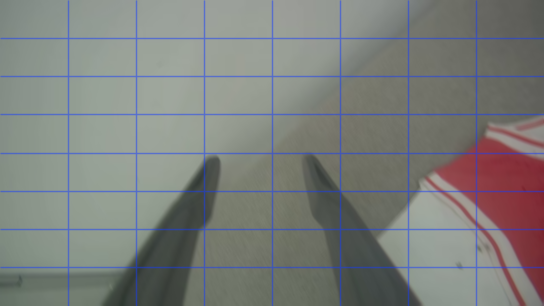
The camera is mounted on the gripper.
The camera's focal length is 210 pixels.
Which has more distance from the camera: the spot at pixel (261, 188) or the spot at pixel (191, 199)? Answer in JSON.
{"value": "spot at pixel (261, 188)"}
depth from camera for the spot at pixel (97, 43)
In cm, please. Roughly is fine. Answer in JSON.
{"value_cm": 26}
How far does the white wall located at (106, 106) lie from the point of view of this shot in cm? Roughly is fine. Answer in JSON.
{"value_cm": 30}
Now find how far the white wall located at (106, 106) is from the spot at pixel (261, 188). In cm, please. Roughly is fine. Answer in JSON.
{"value_cm": 27}
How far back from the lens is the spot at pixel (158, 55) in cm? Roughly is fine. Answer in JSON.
{"value_cm": 29}
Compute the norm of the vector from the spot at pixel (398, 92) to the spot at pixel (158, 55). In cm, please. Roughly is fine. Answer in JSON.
{"value_cm": 35}
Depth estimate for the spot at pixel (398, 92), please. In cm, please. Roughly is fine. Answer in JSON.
{"value_cm": 30}
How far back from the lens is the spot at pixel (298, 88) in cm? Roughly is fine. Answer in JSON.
{"value_cm": 42}
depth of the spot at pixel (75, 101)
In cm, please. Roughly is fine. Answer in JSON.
{"value_cm": 28}
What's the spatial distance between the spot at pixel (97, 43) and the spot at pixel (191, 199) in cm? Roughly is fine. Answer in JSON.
{"value_cm": 30}
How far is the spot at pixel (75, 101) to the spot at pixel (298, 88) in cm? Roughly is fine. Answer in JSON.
{"value_cm": 37}
